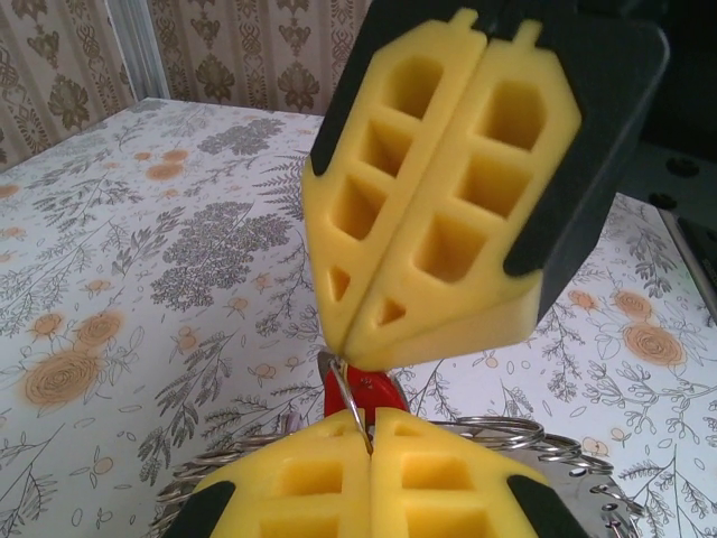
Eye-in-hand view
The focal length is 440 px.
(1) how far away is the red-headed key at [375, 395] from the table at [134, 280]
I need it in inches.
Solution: Roughly 12.4 in in a straight line.
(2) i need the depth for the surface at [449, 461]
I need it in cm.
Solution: 7.1 cm, roughly.
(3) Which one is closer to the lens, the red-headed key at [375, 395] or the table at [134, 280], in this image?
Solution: The red-headed key is in front.
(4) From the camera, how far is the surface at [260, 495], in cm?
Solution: Close to 6.1 cm.
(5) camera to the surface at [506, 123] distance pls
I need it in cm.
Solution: Looks like 7.6 cm.
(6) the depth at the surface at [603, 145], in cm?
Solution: About 6.2 cm.
